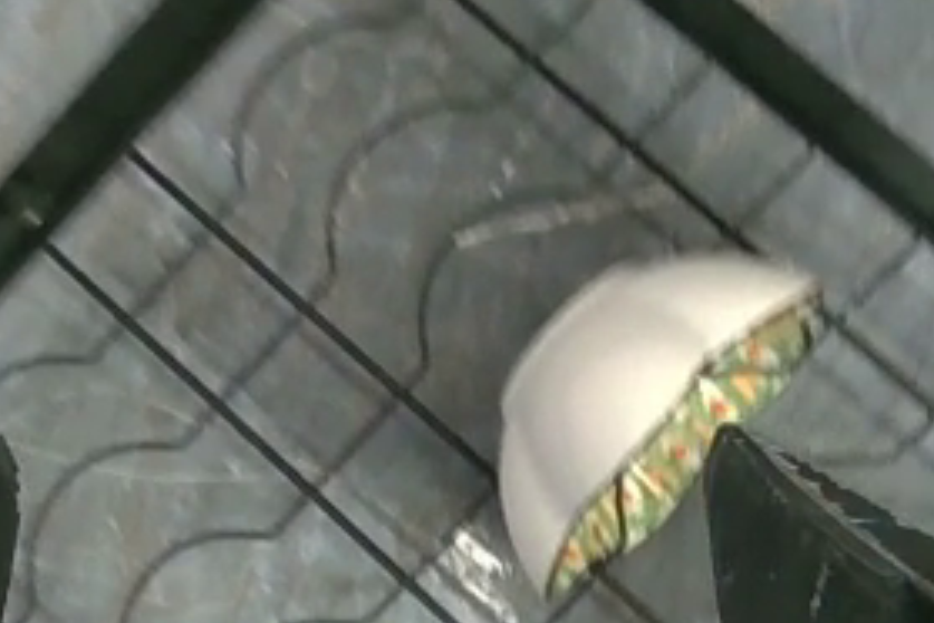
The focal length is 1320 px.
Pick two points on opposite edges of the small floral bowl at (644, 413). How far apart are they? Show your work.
True size ≈ 8.6 cm
Edge pixels: (509, 533), (748, 257)
Size in the image = √((748 − 509)² + (533 − 257)²) = 365 px
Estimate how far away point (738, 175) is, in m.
0.369
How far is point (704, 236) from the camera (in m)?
0.369
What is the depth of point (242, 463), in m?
0.381
